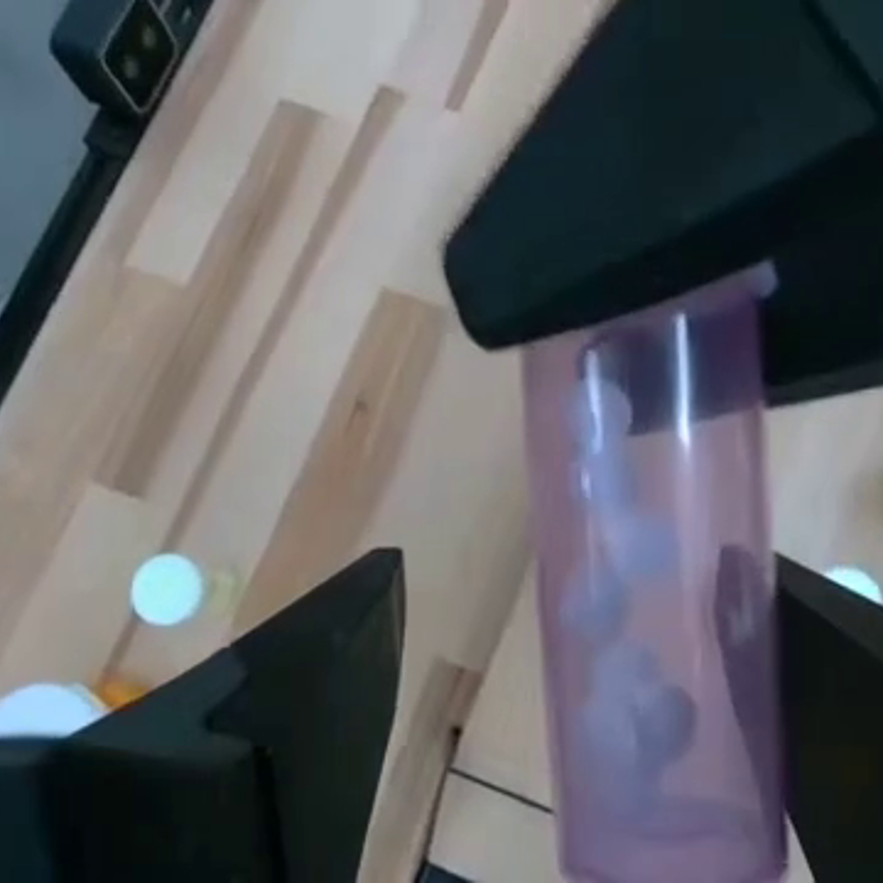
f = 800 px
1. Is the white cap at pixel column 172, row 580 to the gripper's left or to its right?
Left.
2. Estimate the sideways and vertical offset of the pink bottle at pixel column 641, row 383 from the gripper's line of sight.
Right 0 centimeters, then up 3 centimeters.
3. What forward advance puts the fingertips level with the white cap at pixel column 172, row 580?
16 centimeters.
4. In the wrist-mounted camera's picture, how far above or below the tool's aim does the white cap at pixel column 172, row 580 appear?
Down 10 centimeters.
